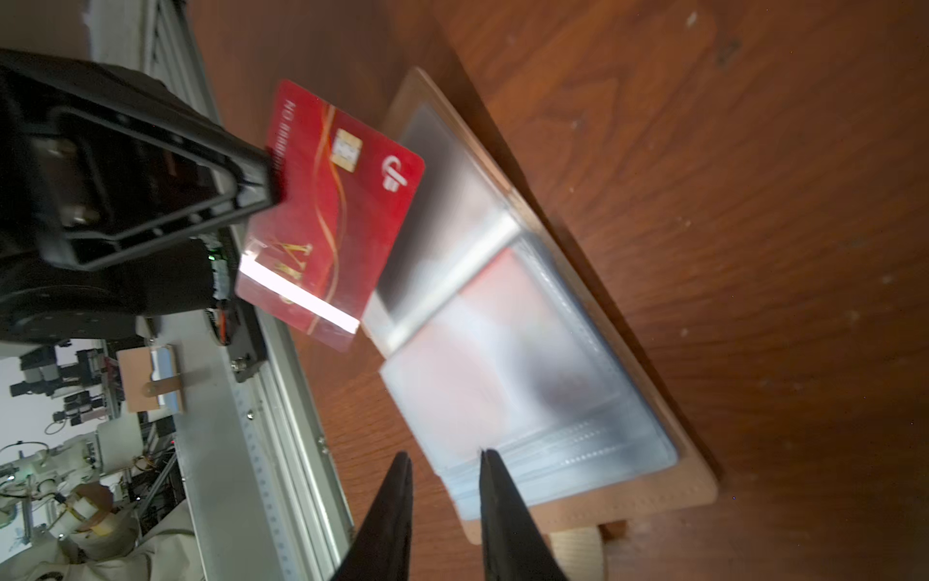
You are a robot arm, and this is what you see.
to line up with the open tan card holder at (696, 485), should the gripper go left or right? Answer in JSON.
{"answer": "right"}

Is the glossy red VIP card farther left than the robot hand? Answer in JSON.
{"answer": true}

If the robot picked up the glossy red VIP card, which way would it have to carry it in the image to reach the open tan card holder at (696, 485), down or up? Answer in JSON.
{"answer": "down"}

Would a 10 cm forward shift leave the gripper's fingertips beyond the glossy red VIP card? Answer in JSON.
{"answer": true}

